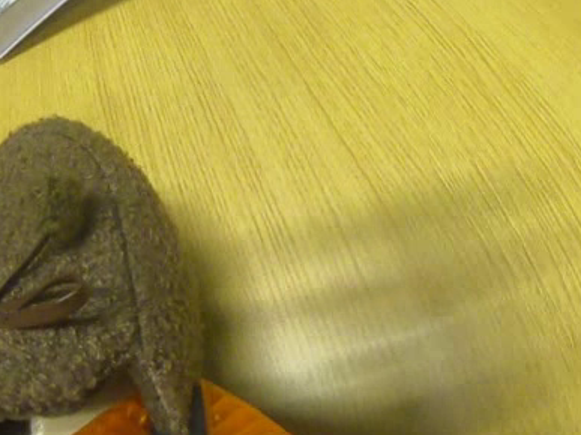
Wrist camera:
Is point (224, 350) farther from the camera than point (198, 114), or is it the other way around?
Answer: Point (198, 114)
In terms of distance to the camera, which is greater: point (248, 201) or point (505, 267)?
Answer: Point (248, 201)
How far is the wooden table located at (481, 135) from me, looking through this camera, in cm? Roughly is fine.
Answer: Approximately 27 centimetres
